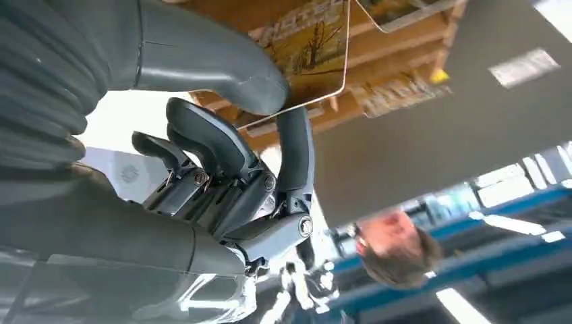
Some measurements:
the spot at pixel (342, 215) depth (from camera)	36.0 cm
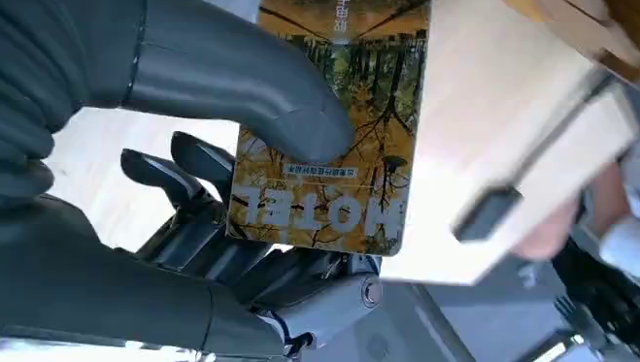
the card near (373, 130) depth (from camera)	11.7 cm
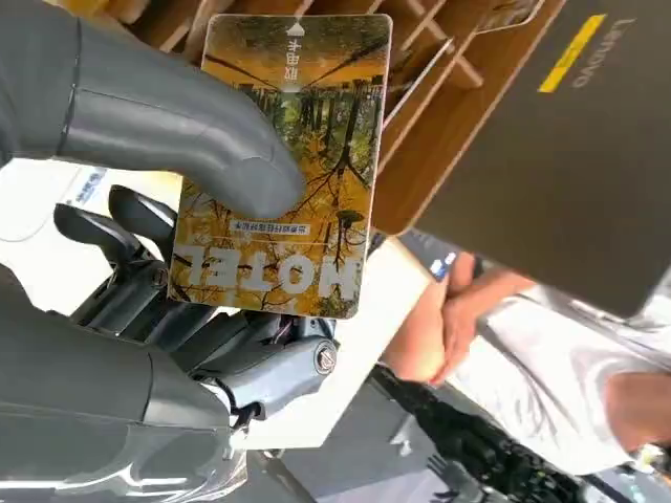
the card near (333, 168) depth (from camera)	11.9 cm
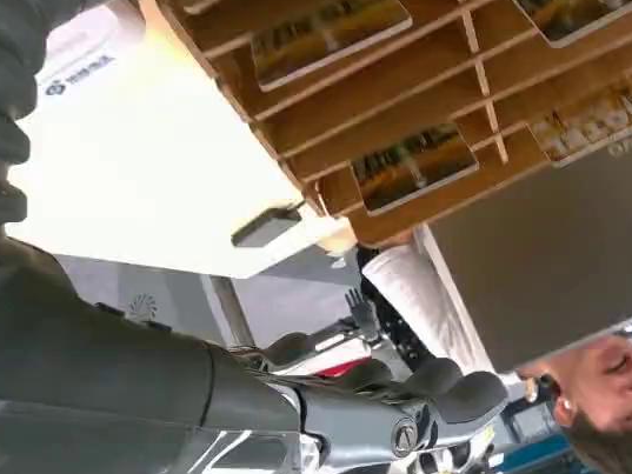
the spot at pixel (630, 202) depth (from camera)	35.1 cm
